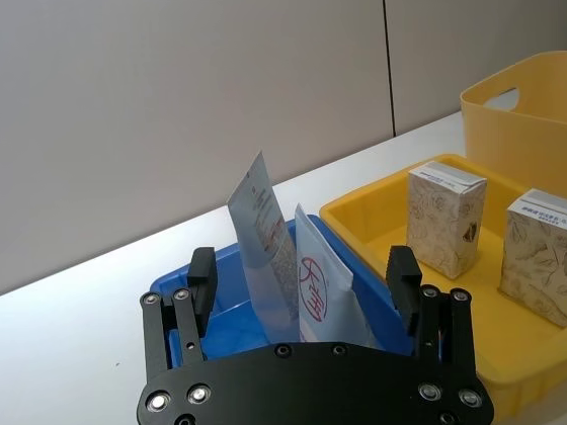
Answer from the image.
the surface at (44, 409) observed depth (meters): 0.343
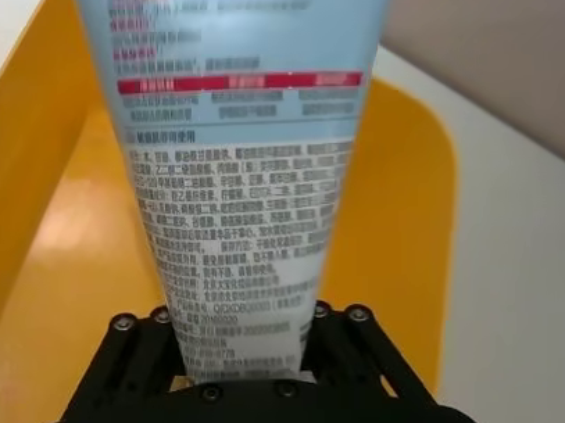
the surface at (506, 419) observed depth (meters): 0.374
